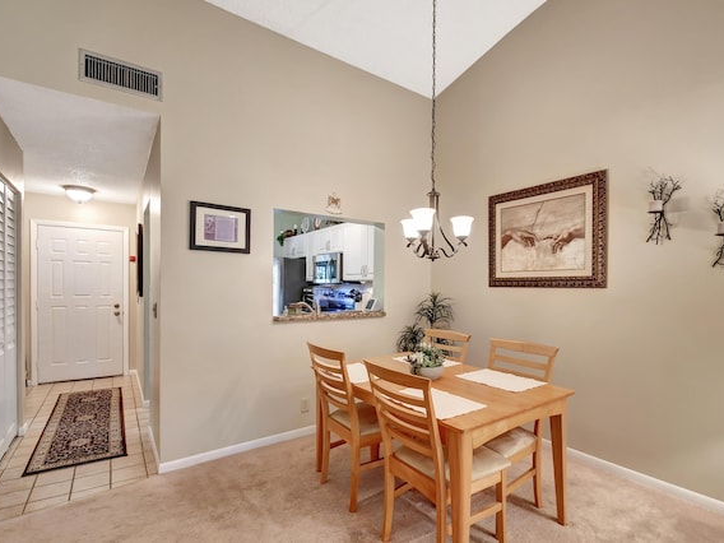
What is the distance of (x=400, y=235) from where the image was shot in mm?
3995

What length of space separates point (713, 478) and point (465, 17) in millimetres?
3776

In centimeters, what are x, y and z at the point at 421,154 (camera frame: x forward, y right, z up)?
(418, 67, 131)

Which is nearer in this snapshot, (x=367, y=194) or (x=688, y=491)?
(x=688, y=491)

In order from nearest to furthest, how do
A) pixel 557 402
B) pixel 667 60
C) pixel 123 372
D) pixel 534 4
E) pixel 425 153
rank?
pixel 557 402 < pixel 667 60 < pixel 534 4 < pixel 425 153 < pixel 123 372

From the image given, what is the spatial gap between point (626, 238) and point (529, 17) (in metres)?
2.13

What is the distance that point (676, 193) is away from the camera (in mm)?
2382

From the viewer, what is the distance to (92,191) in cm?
462

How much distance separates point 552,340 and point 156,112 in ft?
11.4

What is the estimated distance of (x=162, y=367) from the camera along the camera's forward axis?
8.80ft

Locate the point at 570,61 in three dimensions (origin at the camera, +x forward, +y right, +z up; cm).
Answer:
(296, 167, 168)

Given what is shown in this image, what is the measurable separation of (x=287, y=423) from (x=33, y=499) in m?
1.65

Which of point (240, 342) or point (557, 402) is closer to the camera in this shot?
point (557, 402)

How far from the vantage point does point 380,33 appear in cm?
329

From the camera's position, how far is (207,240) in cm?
284

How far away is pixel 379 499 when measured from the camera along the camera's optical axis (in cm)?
233

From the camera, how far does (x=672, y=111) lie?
2.40m

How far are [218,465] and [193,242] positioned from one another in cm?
165

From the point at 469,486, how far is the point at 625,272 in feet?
6.44

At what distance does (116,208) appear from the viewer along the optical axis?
538 centimetres

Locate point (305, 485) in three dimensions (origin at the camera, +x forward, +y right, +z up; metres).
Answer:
(2.50, -0.38, -1.42)

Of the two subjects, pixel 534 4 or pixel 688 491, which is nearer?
pixel 688 491

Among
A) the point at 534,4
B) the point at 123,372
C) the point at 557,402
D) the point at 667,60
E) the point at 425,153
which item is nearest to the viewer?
the point at 557,402
